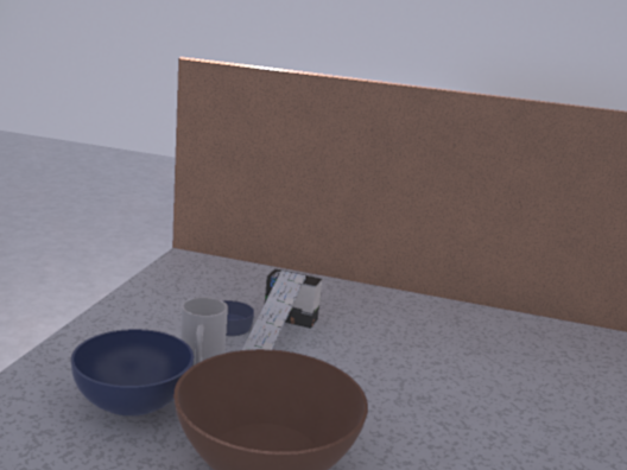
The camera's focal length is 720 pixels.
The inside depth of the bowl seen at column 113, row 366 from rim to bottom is 7.2 cm.
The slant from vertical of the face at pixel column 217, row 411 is 36 degrees.
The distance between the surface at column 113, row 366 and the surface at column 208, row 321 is 15.9 cm.
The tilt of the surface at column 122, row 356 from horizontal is 59 degrees.
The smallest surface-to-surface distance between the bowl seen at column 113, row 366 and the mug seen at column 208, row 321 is 2.2 cm.
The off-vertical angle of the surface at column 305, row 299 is 0 degrees.
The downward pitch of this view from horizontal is 19 degrees.
